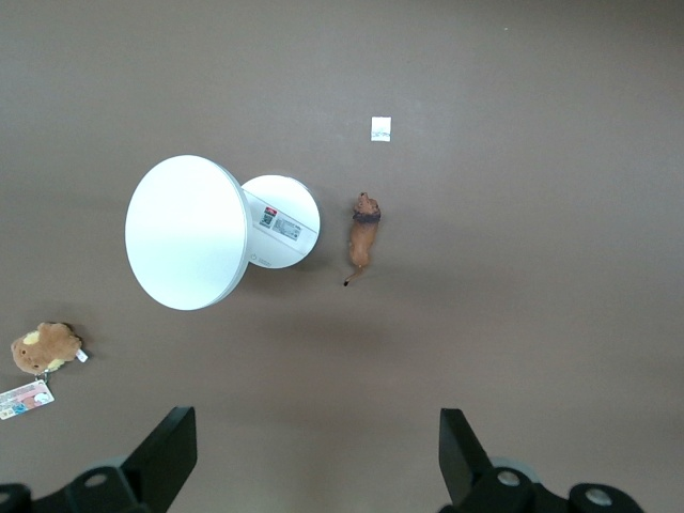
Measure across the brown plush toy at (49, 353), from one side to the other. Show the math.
True span ~ 5.7 cm
Edges: (34, 331), (58, 367)
Apparent span = sqrt((58 - 34)**2 + (367 - 331)**2) = 43 px
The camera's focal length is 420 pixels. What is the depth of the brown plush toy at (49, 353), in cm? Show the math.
Depth = focal length * true span / apparent span = 420 * 5.7 / 43 = 55.7 cm
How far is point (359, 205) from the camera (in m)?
0.493
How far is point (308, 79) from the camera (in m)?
0.514
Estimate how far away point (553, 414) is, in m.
0.606
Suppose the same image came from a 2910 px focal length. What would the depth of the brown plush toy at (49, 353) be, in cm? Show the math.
Depth = focal length * true span / apparent span = 2910 * 5.7 / 43 = 385.7 cm
